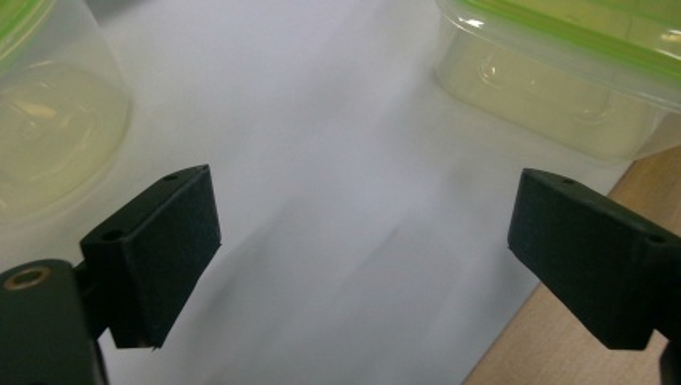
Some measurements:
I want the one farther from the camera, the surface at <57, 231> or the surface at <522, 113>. surface at <522, 113>
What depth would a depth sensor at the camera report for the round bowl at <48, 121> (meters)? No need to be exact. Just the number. 0.14
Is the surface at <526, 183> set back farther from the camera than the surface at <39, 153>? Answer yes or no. no
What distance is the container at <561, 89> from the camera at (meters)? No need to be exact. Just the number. 0.15
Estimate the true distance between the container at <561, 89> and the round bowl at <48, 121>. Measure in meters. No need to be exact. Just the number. 0.21
